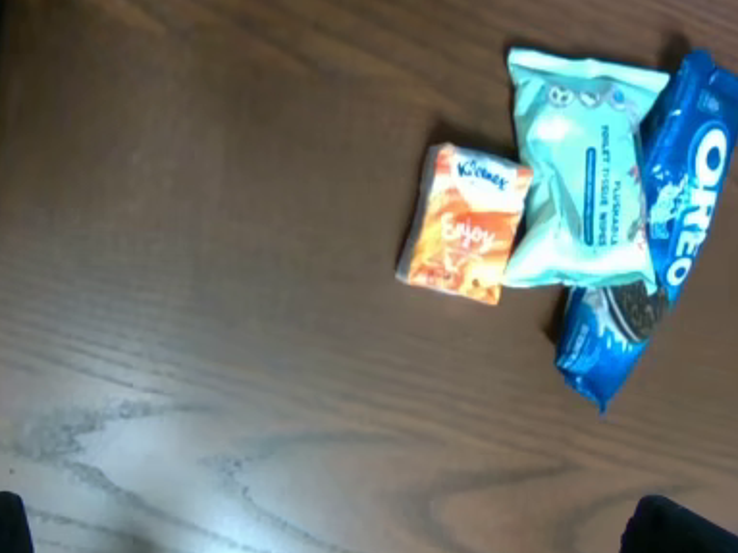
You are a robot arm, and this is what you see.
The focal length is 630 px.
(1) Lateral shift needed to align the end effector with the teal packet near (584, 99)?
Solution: Right by 13.0 centimeters.
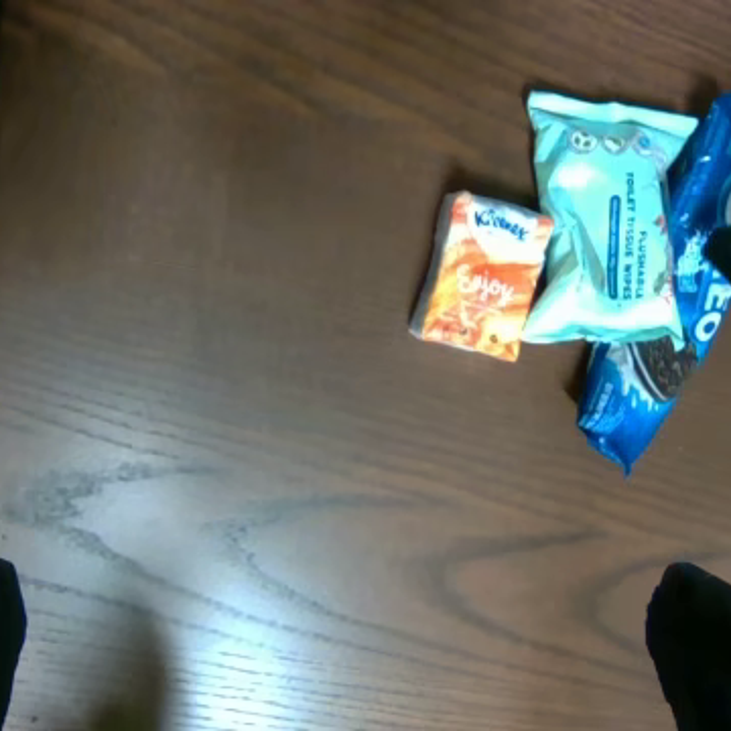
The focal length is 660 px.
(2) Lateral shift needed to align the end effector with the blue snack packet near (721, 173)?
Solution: Right by 19.3 centimeters.
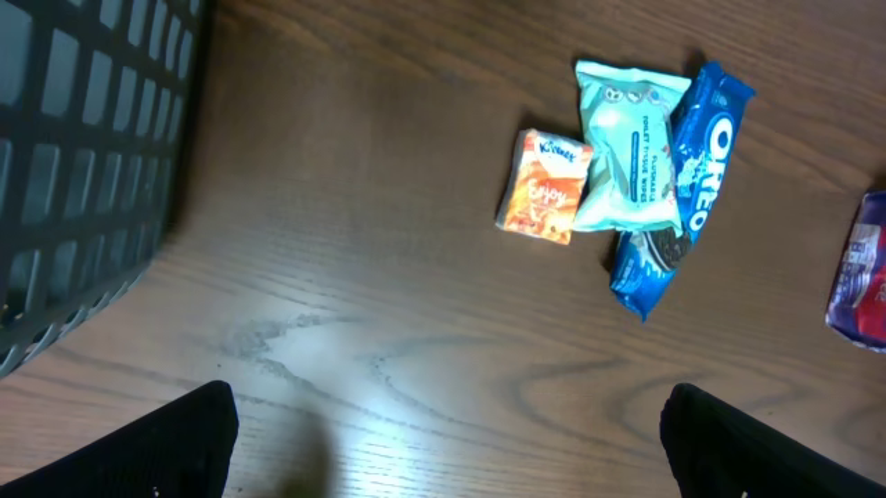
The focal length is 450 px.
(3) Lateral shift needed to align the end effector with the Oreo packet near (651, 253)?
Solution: Right by 15.3 centimeters.
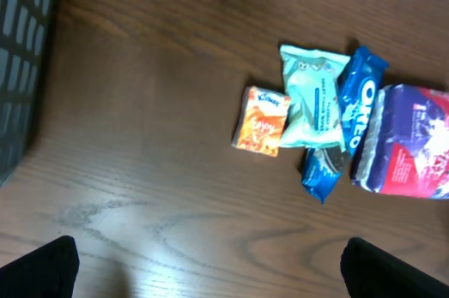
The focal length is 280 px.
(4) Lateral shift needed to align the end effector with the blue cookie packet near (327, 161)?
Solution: Right by 14.5 centimeters.
